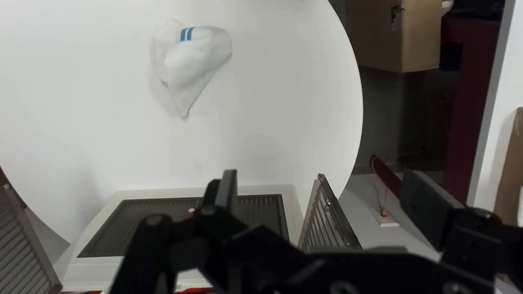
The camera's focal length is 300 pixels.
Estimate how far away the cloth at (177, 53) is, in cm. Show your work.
Actual size ≈ 15.0 cm
Edges: (153, 36), (210, 78)
Size in the image = sqrt((210 - 153)^2 + (78 - 36)^2) = 71 px
Depth = focal length * actual size / size in the image = 300 * 15.0 / 71 = 63.4 cm
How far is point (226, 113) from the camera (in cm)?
73.0
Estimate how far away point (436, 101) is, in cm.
154.0
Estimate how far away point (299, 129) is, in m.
0.741
